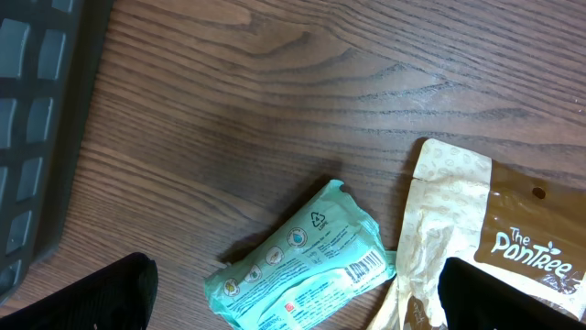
How much space is there between your fingertips and the green packet?
(A) 0.067 m
(B) 0.043 m
(C) 0.105 m
Answer: C
How far apart are the fingertips and the barcode?
(A) 0.055 m
(B) 0.116 m
Answer: B
